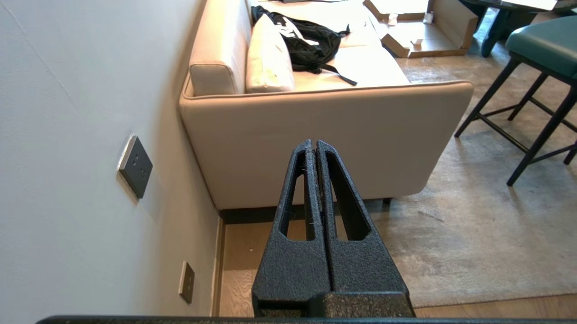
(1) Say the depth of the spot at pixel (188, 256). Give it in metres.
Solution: 0.812 m.
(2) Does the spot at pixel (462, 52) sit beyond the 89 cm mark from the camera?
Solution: Yep.
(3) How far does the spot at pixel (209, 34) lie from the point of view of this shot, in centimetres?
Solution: 85.0 cm.
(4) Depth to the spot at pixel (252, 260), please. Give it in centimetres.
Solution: 119.3 cm.
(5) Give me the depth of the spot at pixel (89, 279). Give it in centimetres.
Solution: 38.5 cm.
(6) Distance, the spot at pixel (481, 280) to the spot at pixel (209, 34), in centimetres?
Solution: 129.9 cm.
